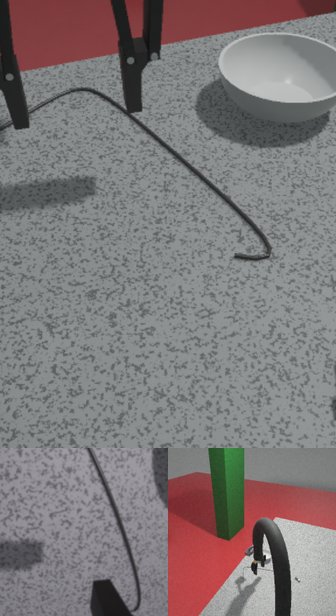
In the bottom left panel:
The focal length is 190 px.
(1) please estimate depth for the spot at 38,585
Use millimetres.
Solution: About 171 millimetres
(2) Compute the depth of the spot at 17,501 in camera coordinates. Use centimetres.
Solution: About 13.7 centimetres
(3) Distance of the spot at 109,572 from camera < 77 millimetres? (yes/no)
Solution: No
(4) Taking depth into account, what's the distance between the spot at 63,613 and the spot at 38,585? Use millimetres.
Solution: About 50 millimetres
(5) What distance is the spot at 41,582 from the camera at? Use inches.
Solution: About 6.7 inches
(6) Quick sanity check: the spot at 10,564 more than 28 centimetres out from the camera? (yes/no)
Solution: No
